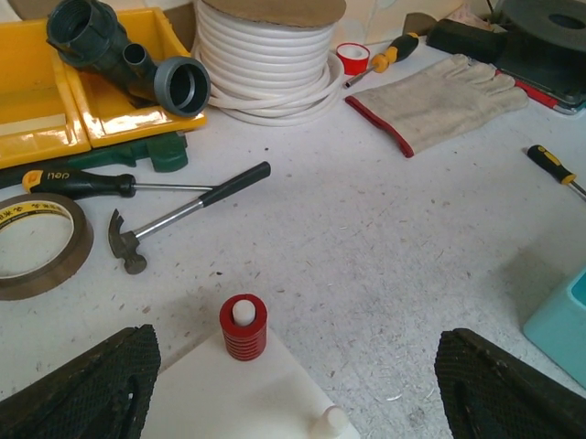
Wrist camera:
Find the distance between the black screwdriver at (82, 183) and the white base plate at (229, 398). [centimetres] Answer: 23.8
How far does the hammer at (183, 215) lie from the point of view of this shot, in centimetres? Answer: 34.3
The glove at (430, 96) is how far from the camera, in centimetres? Answer: 48.0
Judging by depth only, is the white base plate at (229, 398) nearer to the viewer than the black screwdriver at (82, 183)? Write 1 for yes and 0 for no. Answer: 1
Could you work out the distance between the small red spring at (243, 327) and the hammer at (183, 215), in centimetres? Answer: 16.6
Give me the depth of the tape roll at (37, 242). [centimetres] Answer: 31.4
depth from camera for the surface at (208, 208)
[centimetres] Answer: 35.3
is the small red spring at (243, 327) closer than 48 centimeters to the camera
Write 1 for yes and 0 for no. Answer: 1
